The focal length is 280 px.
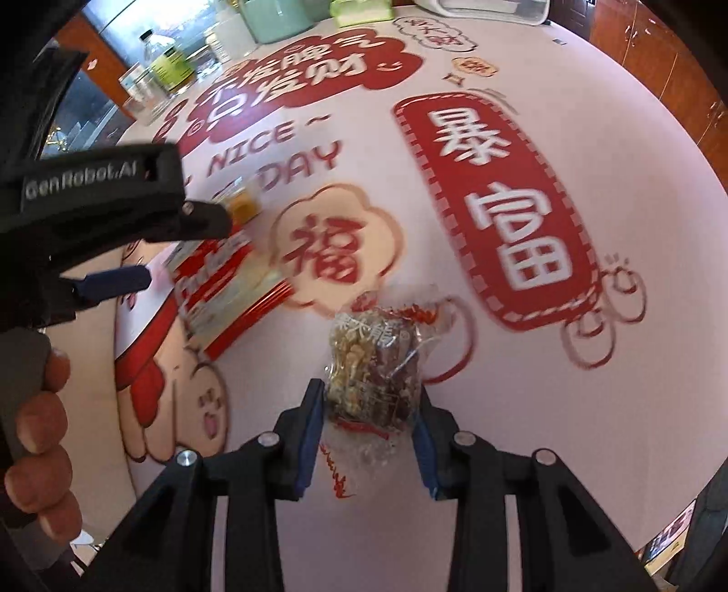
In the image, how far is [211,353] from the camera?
0.482ft

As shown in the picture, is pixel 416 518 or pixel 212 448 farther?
pixel 212 448

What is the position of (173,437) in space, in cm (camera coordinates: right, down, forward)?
(-13.1, 8.4, 14.3)

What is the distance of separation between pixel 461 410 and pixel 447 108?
0.709ft

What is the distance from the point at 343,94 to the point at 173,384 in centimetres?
27.6

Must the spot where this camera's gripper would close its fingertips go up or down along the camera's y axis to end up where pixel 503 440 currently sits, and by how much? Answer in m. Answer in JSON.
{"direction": "down", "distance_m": 0.024}

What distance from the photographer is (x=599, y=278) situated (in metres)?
0.12

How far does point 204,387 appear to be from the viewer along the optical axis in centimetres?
14.7

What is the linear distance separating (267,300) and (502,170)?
0.543 ft

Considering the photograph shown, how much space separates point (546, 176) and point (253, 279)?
0.20m

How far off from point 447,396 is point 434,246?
0.08 m

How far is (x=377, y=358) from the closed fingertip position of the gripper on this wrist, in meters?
0.04

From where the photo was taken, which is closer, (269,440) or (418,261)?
(269,440)

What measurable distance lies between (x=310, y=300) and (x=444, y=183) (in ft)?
0.35

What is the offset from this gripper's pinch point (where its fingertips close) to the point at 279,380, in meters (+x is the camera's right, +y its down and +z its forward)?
(-0.046, -0.001, 0.010)

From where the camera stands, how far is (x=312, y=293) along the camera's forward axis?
0.485 ft

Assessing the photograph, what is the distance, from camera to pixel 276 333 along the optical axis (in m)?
0.15

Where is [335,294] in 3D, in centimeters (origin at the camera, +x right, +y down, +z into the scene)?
(-1.6, -1.0, 14.6)

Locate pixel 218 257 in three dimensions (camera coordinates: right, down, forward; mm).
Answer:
(-84, -32, 140)

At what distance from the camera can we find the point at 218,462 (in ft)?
0.21

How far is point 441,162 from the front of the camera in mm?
156

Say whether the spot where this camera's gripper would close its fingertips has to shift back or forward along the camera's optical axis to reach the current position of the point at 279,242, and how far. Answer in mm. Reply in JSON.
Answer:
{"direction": "forward", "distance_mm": 33}

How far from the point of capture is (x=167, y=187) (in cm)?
6.1

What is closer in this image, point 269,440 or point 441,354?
point 269,440

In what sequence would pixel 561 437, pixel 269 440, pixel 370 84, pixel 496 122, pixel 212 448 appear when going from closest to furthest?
pixel 269 440, pixel 561 437, pixel 212 448, pixel 496 122, pixel 370 84

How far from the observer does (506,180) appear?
0.473 ft

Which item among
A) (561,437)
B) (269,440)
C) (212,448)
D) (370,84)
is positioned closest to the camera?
(269,440)
